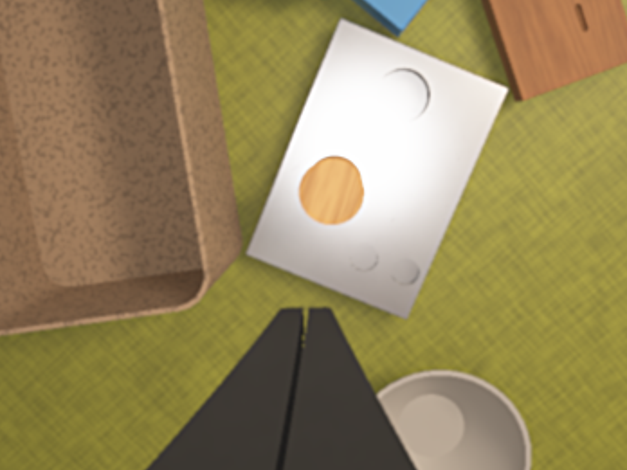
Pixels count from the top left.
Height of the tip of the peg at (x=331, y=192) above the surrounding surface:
7.0 cm
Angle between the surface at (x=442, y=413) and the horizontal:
0°
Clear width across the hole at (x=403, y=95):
4.0 cm
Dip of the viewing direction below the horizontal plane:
80°
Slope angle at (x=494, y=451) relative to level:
51°
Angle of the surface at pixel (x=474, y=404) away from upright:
42°
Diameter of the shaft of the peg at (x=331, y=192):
4.3 cm
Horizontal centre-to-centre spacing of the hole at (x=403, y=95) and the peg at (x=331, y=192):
8.3 cm
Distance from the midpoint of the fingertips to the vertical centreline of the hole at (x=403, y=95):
7.8 cm
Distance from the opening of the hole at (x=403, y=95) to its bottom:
1.8 cm
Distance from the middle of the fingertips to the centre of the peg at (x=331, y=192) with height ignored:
0.4 cm
